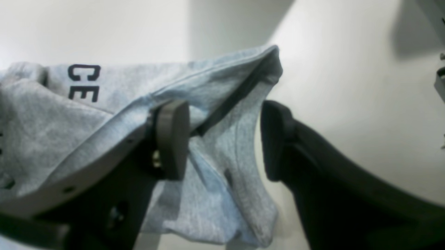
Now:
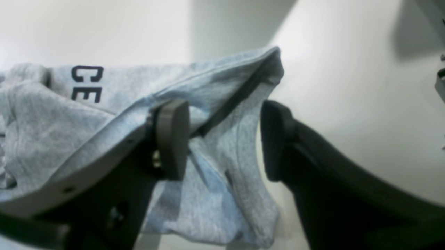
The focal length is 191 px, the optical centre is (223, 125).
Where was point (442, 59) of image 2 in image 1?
[441, 57]
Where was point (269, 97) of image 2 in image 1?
[268, 96]
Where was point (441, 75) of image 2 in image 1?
[440, 74]
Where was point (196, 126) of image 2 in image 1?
[194, 126]
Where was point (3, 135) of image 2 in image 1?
[1, 134]
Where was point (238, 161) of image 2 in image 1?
[236, 160]
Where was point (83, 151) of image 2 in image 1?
[81, 151]
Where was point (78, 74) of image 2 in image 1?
[74, 73]
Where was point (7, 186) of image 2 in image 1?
[6, 186]
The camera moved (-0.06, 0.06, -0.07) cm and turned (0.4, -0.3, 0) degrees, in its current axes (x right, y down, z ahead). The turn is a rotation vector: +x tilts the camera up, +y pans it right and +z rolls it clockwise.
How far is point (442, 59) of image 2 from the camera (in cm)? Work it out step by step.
Match in image 1: (441, 57)
Lens distortion: too large to triangulate
Depth: about 19.5 cm
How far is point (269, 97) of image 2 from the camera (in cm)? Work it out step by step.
Match in image 1: (268, 96)
Lens distortion: small
With the camera's turn undone = (268, 96) rotated by (-0.4, 0.3, 0) degrees = (269, 97)
Parallax in x = 269 - 269 = 0 px, too small to triangulate
Depth: about 20.4 cm
